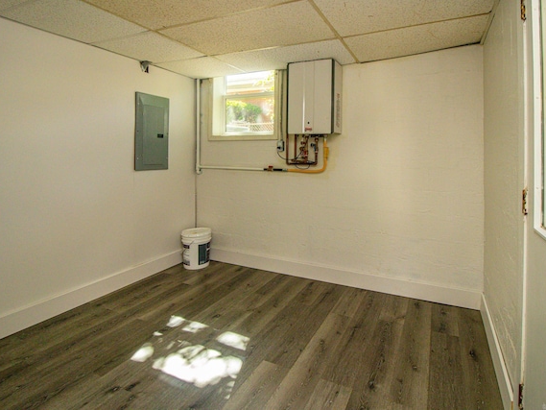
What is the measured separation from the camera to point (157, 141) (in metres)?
3.62

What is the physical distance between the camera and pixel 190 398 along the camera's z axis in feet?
5.91

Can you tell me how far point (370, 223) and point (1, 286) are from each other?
10.3 ft

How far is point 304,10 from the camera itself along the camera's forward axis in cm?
218

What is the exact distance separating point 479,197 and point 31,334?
12.2ft

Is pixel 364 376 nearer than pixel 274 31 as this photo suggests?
Yes

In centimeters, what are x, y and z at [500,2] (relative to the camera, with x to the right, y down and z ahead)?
(134, -120, 199)

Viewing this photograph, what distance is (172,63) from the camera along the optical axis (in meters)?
3.44

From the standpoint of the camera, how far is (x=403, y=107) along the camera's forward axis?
3.13m

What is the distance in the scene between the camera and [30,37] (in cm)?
244

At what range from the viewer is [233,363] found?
213 cm

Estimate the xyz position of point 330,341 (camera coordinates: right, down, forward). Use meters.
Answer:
(0.41, 0.98, 2.40)

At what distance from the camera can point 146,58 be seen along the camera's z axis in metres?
3.23

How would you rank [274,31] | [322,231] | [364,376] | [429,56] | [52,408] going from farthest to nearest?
[322,231], [429,56], [274,31], [364,376], [52,408]

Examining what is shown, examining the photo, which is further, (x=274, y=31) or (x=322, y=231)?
(x=322, y=231)

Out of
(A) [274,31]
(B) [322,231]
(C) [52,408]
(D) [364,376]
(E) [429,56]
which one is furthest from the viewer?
(B) [322,231]

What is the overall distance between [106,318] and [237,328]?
110 centimetres

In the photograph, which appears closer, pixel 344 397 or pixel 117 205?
pixel 344 397

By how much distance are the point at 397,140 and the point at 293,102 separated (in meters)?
1.08

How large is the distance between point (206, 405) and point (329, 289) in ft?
6.12

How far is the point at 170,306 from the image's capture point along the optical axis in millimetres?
2920

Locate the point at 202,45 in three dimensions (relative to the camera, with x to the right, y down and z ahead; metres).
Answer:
(-0.61, -1.39, 2.87)

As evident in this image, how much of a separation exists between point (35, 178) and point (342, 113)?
278 centimetres
